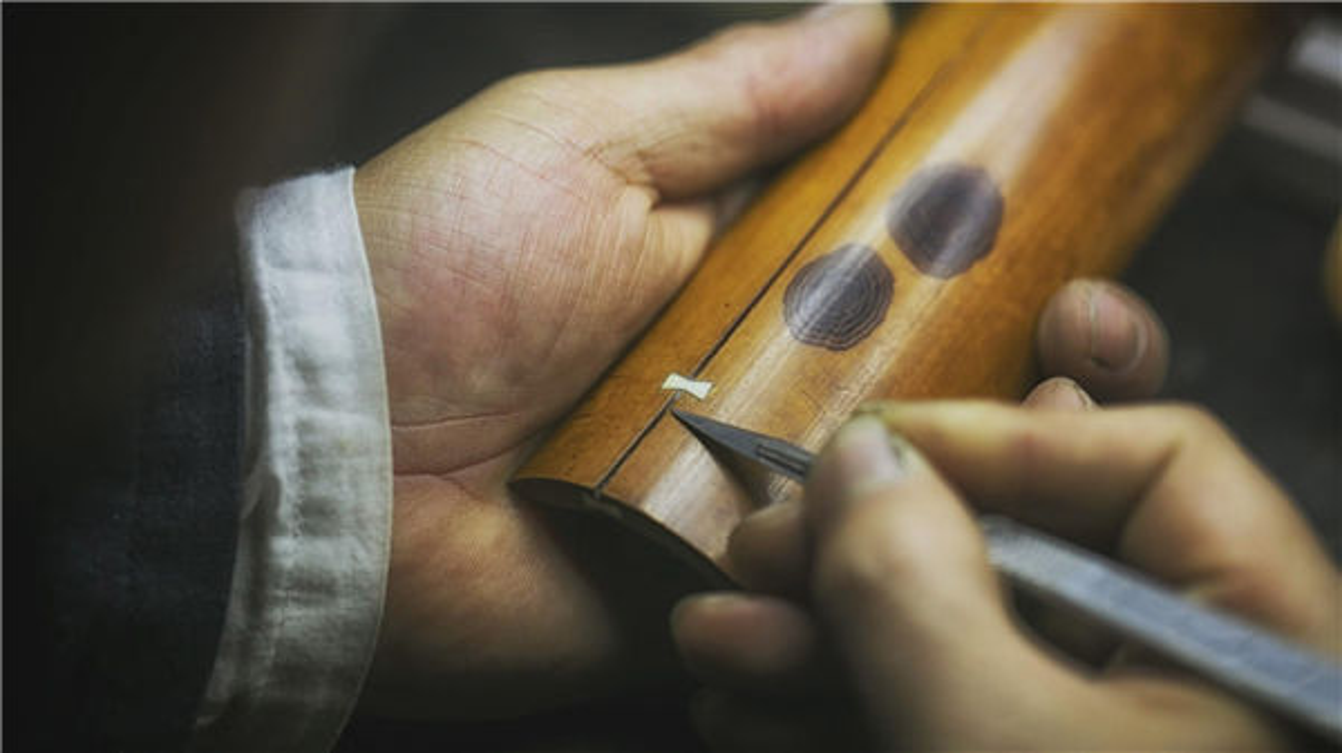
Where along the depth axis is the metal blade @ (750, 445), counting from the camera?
243 millimeters
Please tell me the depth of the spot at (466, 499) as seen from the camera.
279 millimeters
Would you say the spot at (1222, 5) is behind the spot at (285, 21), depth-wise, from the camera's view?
yes
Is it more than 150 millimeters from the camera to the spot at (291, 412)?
yes
